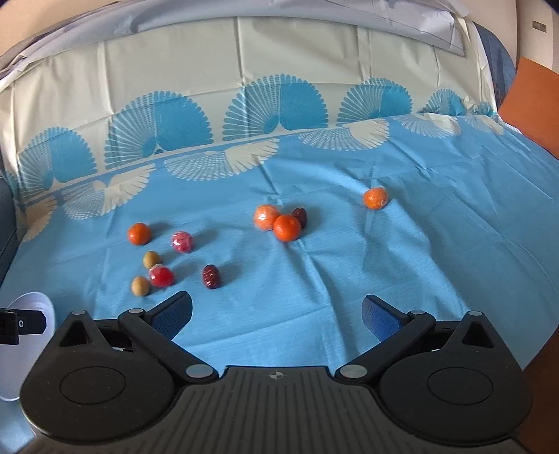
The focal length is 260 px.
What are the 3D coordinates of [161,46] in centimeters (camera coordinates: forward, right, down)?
(43.6, -26.3, -42.4)

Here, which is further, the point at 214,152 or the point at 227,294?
the point at 214,152

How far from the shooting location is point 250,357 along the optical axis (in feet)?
0.801

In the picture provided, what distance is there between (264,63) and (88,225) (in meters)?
0.531

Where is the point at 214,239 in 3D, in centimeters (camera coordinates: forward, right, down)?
(37.7, -9.2, 0.8)

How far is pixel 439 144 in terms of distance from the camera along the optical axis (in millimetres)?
545

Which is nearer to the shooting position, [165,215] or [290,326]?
[290,326]

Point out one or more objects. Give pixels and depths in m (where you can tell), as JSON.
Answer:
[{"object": "lone mandarin", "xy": [376, 198], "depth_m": 0.382}, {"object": "cloth", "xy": [384, 279], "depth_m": 0.295}, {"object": "orange cushion", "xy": [535, 105]}, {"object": "date", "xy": [210, 277], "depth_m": 0.310}]

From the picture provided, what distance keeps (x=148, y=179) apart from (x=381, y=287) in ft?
1.666

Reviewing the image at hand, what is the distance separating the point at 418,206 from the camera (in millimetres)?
390

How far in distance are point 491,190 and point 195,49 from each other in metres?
0.712

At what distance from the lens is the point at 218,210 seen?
1.392 feet

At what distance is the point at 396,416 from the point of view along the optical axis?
0.040 meters

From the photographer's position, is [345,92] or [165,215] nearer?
[165,215]

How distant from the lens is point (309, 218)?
0.392 metres

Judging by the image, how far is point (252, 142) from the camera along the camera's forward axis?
590 millimetres

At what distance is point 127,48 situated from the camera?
0.409m

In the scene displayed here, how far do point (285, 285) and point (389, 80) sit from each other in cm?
65.9
